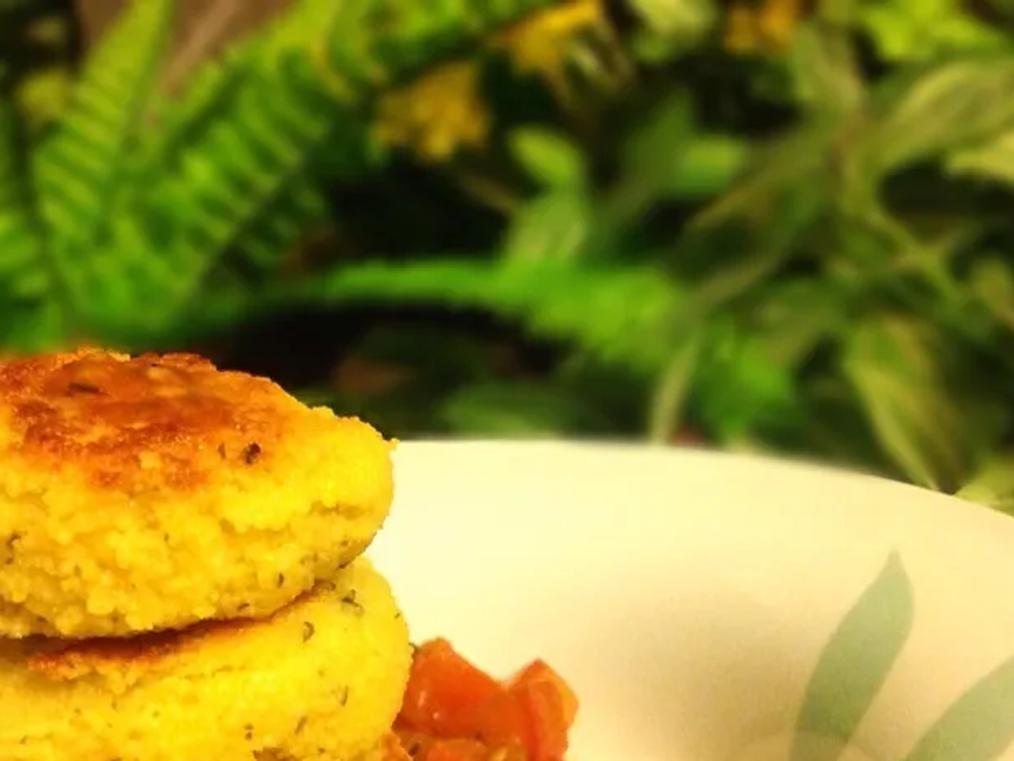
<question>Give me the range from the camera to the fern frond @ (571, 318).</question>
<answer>59.6 centimeters</answer>
